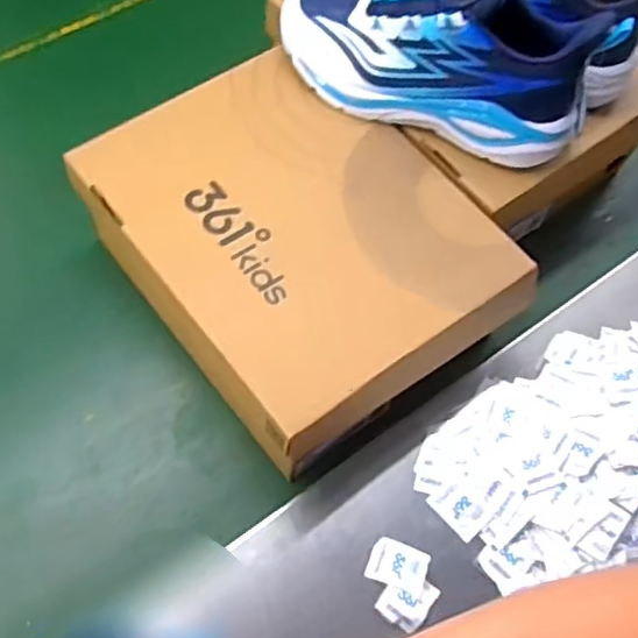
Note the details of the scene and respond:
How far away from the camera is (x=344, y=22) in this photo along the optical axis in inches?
23.38

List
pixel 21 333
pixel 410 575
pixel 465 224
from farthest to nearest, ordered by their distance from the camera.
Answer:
pixel 21 333
pixel 465 224
pixel 410 575

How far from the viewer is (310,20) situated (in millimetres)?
611

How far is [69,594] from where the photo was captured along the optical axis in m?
0.514

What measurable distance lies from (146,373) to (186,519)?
0.494 ft

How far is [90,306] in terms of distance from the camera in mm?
700

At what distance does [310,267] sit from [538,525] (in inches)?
10.67

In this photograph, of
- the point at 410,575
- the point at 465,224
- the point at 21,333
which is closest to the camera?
the point at 410,575

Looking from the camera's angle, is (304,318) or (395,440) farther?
(395,440)

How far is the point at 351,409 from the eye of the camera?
0.560 meters

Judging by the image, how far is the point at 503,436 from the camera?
0.571m

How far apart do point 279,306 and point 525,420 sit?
227 millimetres

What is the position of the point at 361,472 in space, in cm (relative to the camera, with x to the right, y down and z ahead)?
(3.4, 12.8, 56.5)

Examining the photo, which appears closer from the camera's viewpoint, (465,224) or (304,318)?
(304,318)

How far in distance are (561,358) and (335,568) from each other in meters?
0.271

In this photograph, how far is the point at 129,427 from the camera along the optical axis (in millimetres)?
603

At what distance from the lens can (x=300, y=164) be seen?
59.2 centimetres

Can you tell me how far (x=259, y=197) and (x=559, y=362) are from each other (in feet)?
0.972

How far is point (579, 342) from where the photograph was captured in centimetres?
63.1

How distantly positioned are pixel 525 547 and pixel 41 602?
0.378 metres

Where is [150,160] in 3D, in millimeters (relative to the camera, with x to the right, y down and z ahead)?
(-140, -129, 576)

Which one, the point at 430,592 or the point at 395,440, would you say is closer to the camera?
the point at 430,592

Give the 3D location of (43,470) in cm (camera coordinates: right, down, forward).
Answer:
(-23.9, 13.3, 58.4)
